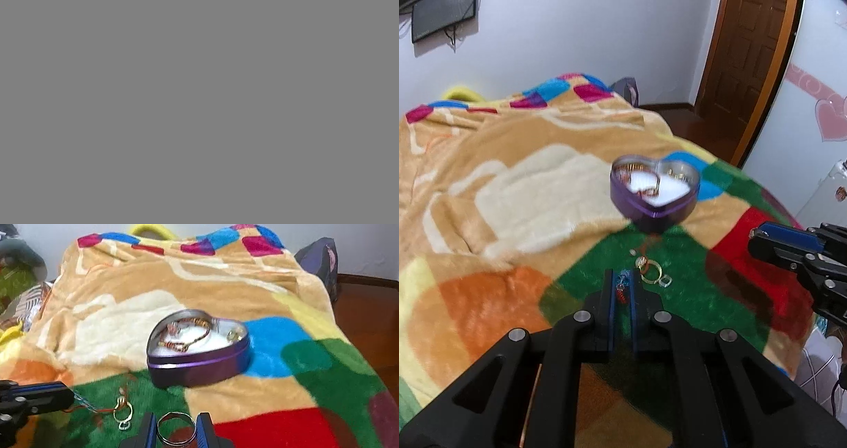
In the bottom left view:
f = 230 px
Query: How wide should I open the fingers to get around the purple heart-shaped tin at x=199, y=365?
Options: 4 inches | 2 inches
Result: 4 inches
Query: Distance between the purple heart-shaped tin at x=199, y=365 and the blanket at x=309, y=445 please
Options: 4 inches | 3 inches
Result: 4 inches
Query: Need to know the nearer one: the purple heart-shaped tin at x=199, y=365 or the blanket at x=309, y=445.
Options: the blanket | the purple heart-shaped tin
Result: the blanket
